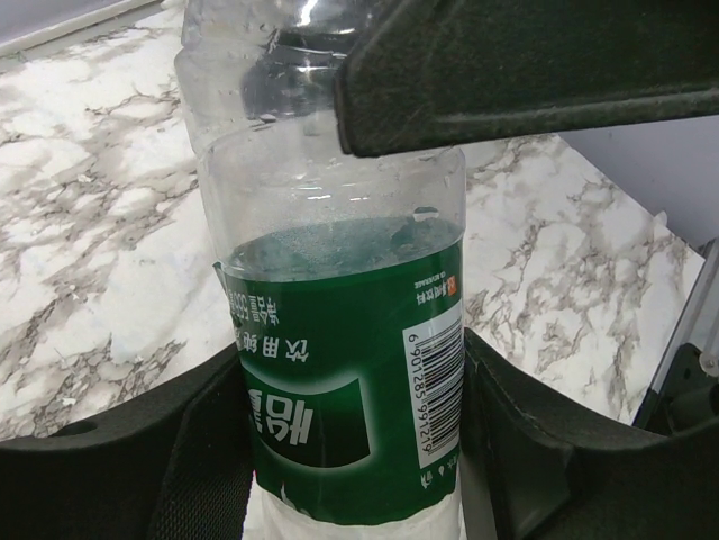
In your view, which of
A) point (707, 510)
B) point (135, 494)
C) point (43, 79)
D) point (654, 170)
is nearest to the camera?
point (707, 510)

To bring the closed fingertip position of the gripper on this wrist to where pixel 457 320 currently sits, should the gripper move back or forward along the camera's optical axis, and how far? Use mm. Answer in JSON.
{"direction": "back", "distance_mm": 46}

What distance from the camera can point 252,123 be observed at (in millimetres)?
91

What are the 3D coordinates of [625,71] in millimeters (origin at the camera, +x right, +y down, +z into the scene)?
(39, -29, 70)

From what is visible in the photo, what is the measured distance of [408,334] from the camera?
93mm

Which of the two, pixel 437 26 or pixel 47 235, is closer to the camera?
pixel 437 26

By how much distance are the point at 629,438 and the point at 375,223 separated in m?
0.053

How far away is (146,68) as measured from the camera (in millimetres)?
539

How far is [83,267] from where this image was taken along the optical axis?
0.424 m

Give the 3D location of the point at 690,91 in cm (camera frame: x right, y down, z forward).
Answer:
(5.0, -2.7, 7.1)

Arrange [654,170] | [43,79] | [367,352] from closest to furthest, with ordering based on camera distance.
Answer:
[367,352] < [43,79] < [654,170]

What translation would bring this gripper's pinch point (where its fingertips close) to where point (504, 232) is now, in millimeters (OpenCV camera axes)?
(173, -65, 422)

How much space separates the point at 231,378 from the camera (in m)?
0.106

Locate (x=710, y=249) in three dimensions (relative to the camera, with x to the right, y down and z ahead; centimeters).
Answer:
(49.8, -3.0, 66.1)

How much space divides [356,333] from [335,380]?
10mm

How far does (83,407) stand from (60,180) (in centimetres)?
21.1

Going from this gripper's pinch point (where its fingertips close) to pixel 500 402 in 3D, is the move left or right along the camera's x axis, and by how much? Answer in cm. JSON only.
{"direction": "right", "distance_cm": 2.6}

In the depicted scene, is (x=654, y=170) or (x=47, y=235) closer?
(x=47, y=235)

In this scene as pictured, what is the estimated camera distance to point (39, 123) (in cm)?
47.5

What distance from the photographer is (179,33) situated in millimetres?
574

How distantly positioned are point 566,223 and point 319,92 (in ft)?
1.925

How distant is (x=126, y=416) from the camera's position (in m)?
0.082

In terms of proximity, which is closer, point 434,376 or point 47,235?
point 434,376

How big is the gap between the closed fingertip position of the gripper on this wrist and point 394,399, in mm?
55

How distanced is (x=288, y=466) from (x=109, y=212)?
0.422 metres

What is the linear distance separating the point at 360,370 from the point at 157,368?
356mm

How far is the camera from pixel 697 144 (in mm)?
618
